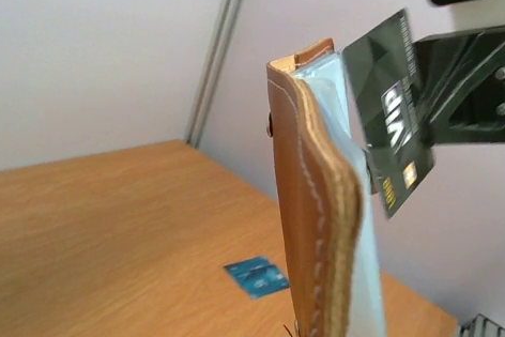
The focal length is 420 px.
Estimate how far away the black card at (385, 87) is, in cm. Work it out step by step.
Real size ≈ 8.0 cm
Edges: (373, 30), (409, 194)
Apparent size = √((409 − 373)² + (194 − 30)²) = 168 px
Depth = focal length × real size ÷ apparent size = 420 × 8.0 ÷ 168 = 20.0 cm
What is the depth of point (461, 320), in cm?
82.4
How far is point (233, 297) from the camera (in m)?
0.59
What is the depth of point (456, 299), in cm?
81.5
